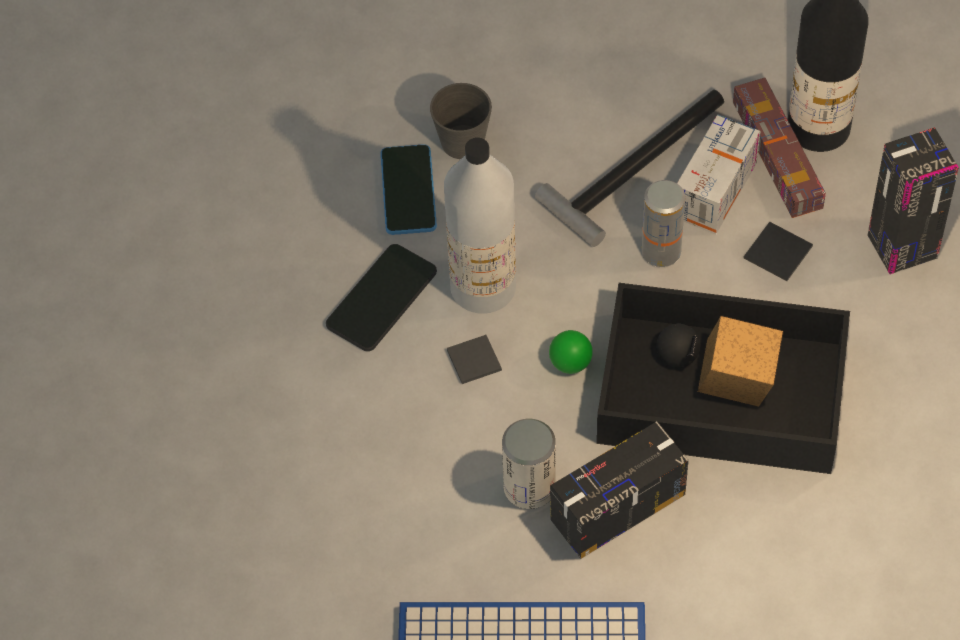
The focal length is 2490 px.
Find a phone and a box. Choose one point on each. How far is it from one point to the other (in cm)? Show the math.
Phone: pixel (408, 189), depth ≈ 339.8 cm
Box: pixel (740, 361), depth ≈ 311.9 cm
Gap across the image ≈ 48.3 cm
Depth gap = 339.8 - 311.9 = 27.9 cm
Total distance = √(gap across the image² + depth gap²) = √(48.3² + 27.9²) = 55.8 cm
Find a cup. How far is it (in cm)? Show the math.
Pixel: (460, 116)
Edges: (436, 127), (491, 109)
Span in pixels = √((491 - 436)² + (127 - 109)²) = 58 px
True span ≈ 8.4 cm
Depth = focal length · true span / span in pixels = 2490 · 8.4 / 58 = 360.6 cm
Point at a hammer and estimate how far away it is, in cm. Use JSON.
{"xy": [623, 172], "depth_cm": 338.4}
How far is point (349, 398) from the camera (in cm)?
323.2
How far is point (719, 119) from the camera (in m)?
3.365
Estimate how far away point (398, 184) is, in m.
3.403
